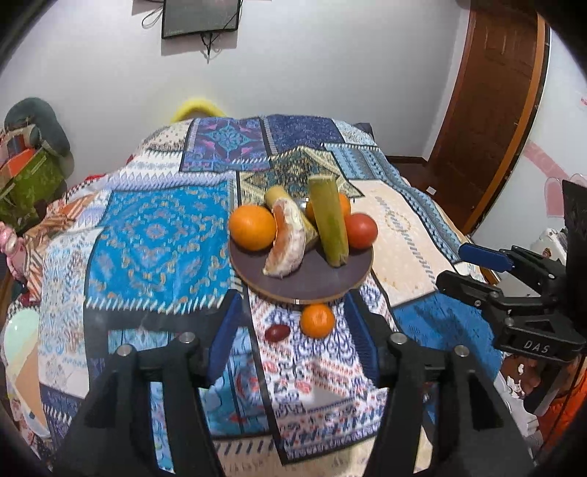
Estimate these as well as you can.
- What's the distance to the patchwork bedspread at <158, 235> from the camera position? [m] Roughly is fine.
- 0.29 meters
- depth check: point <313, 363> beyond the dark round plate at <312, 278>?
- nope
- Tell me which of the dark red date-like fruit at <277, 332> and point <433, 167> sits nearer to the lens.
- the dark red date-like fruit at <277, 332>
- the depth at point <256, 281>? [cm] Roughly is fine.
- 25 centimeters
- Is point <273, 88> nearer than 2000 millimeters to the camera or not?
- yep
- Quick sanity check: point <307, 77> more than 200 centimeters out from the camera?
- nope
